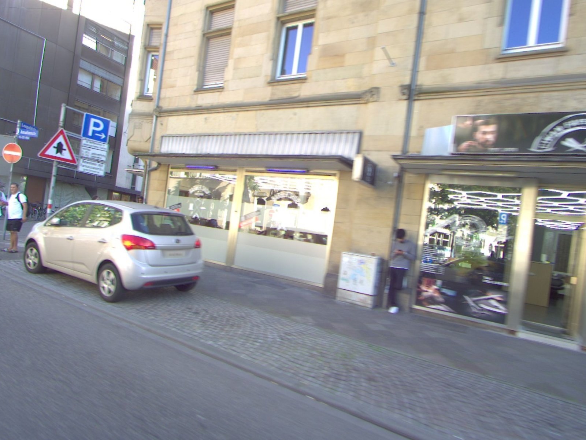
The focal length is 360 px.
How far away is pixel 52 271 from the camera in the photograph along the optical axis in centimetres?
758

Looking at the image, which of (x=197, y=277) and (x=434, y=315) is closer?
(x=197, y=277)

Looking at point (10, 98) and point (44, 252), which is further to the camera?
point (10, 98)

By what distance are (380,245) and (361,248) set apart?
1.44 ft

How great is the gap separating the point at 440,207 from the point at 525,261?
6130 mm

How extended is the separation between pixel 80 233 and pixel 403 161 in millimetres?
6048

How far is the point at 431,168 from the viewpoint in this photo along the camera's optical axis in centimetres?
703

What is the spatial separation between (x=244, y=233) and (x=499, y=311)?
6.44 m

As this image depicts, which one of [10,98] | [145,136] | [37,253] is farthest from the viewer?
[10,98]

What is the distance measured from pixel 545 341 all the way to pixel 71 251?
27.9ft

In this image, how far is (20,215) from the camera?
9168mm

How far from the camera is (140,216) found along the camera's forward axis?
615cm

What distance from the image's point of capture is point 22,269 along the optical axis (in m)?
7.44

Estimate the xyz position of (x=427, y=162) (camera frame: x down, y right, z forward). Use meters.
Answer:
(-1.01, 2.48, 6.70)

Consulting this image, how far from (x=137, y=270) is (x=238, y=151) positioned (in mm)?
5157

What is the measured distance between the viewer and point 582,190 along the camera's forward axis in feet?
22.0

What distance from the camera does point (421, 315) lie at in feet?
24.3

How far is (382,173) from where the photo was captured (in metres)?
7.99

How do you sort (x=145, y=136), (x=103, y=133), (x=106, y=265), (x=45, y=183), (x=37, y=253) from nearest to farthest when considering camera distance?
(x=106, y=265), (x=37, y=253), (x=103, y=133), (x=145, y=136), (x=45, y=183)

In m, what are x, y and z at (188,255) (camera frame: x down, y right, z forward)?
(0.60, -1.87, 6.43)

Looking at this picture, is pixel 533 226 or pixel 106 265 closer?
pixel 106 265

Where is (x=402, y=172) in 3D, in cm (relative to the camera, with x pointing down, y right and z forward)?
(-99, 236, 785)

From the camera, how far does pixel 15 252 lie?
9.10 meters
